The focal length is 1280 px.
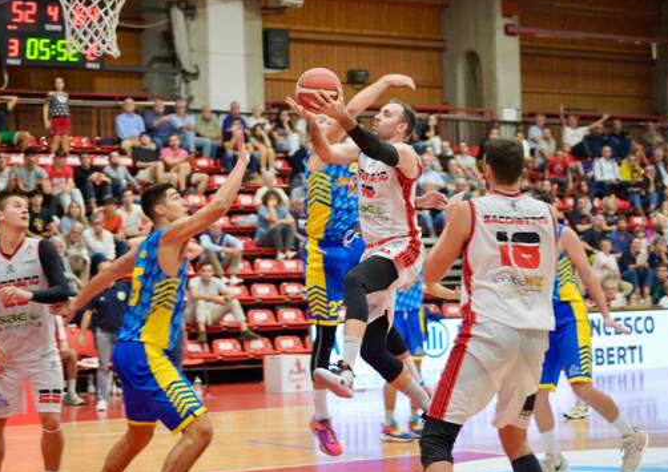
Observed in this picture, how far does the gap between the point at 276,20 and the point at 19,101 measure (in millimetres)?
6545

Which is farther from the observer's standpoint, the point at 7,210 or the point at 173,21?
the point at 173,21

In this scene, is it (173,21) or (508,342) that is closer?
(508,342)

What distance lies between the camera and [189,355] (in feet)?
57.6

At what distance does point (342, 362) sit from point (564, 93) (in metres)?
24.9

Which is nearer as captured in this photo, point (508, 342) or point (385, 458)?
point (508, 342)

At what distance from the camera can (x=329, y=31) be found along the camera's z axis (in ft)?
91.2

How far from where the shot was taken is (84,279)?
16946mm

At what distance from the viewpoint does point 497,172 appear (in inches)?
233

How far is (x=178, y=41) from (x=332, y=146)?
53.5ft

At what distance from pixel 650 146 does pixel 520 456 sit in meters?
23.8

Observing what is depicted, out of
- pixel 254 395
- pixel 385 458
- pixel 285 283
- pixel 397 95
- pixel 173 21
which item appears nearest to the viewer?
pixel 385 458

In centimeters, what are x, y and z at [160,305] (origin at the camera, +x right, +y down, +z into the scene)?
(-94, 37, 692)

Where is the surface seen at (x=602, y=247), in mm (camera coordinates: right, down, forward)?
(4589, 205, 21930)

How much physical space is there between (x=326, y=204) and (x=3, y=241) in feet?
7.40

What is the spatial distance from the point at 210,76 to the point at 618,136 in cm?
909

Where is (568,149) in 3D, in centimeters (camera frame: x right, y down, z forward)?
(501, -185, 2736)

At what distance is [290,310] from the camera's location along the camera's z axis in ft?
63.8

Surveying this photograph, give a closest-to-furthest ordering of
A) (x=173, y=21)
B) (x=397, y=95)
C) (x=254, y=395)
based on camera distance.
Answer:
(x=254, y=395) → (x=173, y=21) → (x=397, y=95)

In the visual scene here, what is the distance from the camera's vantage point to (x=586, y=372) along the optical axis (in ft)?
28.4

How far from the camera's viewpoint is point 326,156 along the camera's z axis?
7.93 meters

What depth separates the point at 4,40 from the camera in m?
21.8

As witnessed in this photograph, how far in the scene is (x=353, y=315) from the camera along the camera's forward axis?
7.79 metres
